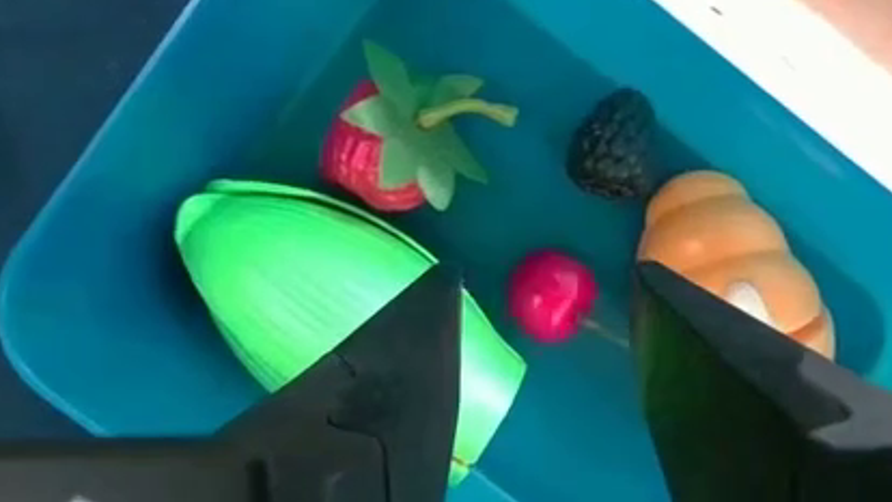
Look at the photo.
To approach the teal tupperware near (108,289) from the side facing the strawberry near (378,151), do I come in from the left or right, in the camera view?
Right
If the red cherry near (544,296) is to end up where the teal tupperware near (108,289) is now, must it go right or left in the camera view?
Left
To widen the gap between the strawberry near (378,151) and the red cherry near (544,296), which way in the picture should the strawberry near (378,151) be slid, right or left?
Left
